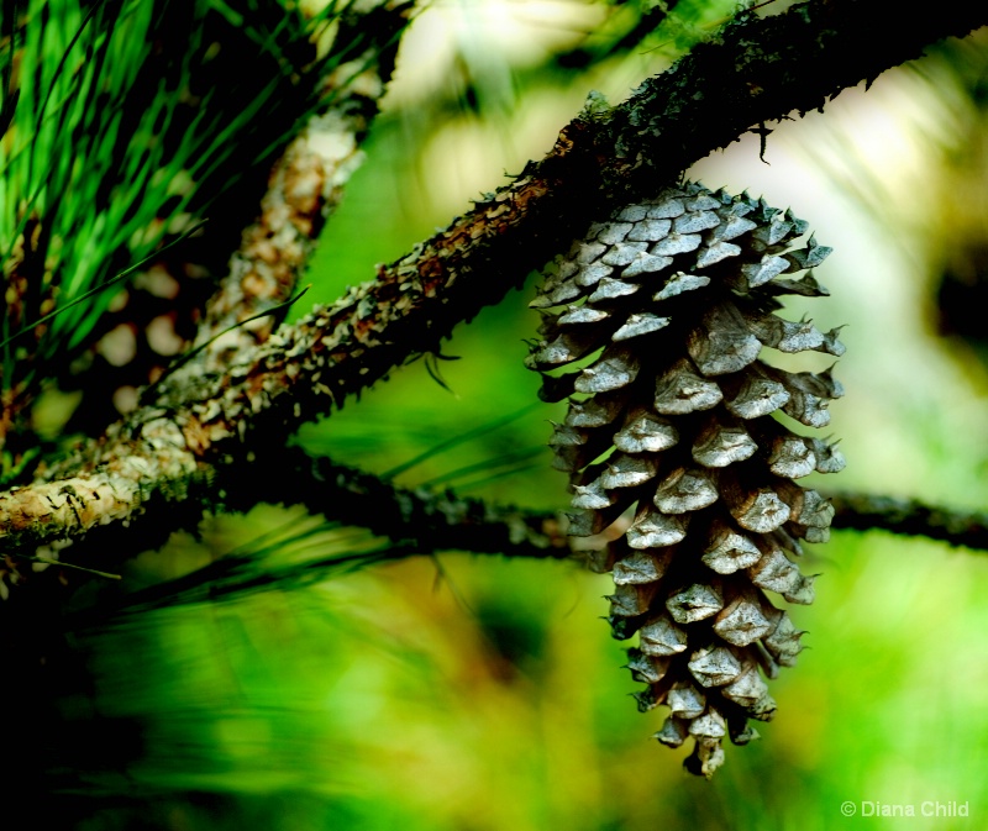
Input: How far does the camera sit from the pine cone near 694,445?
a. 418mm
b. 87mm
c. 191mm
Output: c
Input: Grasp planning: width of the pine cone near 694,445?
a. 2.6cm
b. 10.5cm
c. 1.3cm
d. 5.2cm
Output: d
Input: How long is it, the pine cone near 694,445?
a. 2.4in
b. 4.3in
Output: b
